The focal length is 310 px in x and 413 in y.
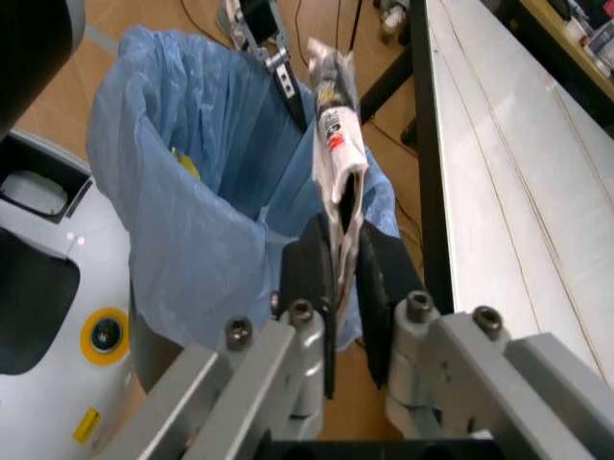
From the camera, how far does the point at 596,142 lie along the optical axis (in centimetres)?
71.7

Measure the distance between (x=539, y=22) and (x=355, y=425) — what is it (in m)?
1.46

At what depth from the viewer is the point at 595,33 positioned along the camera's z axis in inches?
55.63

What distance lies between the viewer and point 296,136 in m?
0.37

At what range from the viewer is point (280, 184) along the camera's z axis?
1.314 ft

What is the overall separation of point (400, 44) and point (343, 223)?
98.25 inches

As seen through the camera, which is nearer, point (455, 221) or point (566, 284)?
point (455, 221)

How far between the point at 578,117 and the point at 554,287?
606mm

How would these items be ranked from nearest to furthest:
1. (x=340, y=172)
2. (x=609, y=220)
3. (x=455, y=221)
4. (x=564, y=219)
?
1. (x=340, y=172)
2. (x=455, y=221)
3. (x=564, y=219)
4. (x=609, y=220)

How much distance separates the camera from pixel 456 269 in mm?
261

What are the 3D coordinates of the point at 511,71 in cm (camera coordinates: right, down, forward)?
(40.9, -23.3, 60.1)

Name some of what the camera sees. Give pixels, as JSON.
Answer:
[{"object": "bag", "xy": [193, 200]}]

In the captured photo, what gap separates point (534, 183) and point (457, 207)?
0.21 metres

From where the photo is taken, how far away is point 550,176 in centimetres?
46.4

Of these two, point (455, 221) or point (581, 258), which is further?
point (581, 258)

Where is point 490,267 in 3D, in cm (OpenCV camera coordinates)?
(17.3, 2.7, 28.4)

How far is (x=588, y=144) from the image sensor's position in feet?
2.22

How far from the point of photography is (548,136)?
0.55 metres
